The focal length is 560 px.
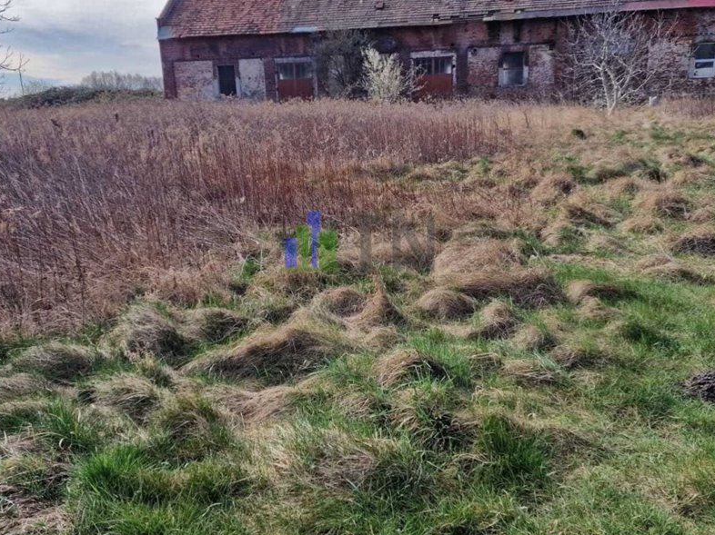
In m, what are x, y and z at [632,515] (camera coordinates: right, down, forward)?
(1.10, 0.99, 2.30)

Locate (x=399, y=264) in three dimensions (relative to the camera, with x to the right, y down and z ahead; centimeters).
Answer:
(41, -3, 542)

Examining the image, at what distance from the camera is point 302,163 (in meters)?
8.07

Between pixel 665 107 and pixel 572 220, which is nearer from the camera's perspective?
pixel 572 220

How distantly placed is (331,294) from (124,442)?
2.15 meters

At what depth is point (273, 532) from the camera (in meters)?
2.30

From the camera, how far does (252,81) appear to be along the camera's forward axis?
79.2 ft

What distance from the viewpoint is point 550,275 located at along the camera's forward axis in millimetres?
4818

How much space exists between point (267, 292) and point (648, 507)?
3.18m

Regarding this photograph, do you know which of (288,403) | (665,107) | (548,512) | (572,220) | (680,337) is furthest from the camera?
(665,107)

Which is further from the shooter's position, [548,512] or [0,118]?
[0,118]

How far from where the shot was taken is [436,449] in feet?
8.95

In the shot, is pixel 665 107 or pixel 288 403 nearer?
pixel 288 403

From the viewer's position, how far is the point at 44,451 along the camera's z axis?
2.68 metres

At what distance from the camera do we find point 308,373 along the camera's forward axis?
355cm

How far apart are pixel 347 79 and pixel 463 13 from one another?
5349 mm

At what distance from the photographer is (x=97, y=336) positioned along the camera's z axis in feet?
13.3

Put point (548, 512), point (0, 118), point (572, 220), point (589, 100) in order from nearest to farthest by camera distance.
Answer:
point (548, 512)
point (572, 220)
point (0, 118)
point (589, 100)

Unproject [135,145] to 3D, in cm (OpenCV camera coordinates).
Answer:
(-333, -183, 838)

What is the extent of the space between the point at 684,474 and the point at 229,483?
1978 millimetres

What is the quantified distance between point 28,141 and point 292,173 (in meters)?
4.70

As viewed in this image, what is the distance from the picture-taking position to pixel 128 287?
15.3 ft

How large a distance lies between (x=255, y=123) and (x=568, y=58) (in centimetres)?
1569
